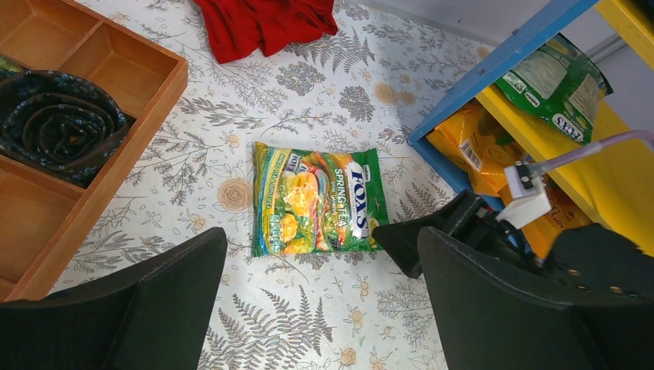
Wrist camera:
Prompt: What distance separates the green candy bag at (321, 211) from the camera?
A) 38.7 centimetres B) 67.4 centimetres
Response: A

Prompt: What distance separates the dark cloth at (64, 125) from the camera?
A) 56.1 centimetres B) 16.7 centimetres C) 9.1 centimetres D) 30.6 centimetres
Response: D

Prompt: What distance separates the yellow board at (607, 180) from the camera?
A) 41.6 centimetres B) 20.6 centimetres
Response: A

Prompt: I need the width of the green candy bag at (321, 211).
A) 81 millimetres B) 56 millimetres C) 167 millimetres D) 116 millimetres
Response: C

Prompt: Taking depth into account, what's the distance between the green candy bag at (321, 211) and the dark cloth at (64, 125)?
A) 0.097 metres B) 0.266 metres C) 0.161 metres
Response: B

